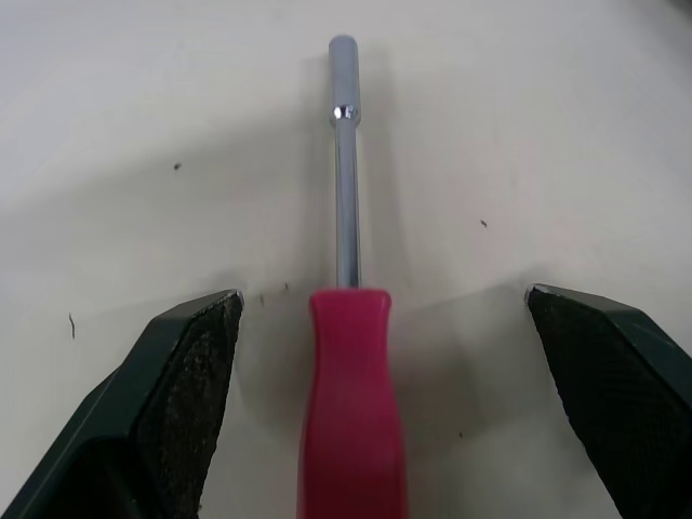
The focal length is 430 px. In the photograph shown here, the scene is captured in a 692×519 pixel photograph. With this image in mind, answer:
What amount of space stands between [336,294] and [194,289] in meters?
0.042

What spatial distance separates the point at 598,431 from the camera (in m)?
0.075

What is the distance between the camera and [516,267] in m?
0.107

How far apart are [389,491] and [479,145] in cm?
9.4

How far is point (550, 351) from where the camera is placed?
0.287 feet

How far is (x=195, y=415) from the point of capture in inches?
2.84

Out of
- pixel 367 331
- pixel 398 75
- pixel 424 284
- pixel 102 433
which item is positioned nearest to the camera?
pixel 102 433

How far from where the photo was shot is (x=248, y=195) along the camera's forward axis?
0.393 ft

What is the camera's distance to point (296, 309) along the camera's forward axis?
106mm

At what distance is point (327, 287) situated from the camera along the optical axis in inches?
4.24

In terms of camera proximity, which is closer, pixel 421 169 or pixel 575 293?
pixel 575 293

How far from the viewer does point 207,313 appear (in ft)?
0.266

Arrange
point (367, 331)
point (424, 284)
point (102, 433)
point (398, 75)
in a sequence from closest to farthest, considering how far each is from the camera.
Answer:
point (102, 433), point (367, 331), point (424, 284), point (398, 75)

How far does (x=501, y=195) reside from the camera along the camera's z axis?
116 mm

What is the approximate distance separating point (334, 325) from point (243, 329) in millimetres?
30

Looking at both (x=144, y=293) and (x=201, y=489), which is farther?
(x=144, y=293)

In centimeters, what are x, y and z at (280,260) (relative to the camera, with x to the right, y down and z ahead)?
(-1.7, -0.1, 11.1)

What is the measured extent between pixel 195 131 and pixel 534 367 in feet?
0.378

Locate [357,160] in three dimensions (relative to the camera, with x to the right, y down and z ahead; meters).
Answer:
(0.003, -0.030, 0.122)

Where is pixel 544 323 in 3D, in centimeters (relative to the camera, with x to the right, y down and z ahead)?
(4.1, 1.3, 8.9)

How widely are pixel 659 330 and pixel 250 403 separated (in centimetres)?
8.1

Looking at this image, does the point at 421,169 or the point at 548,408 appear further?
the point at 421,169
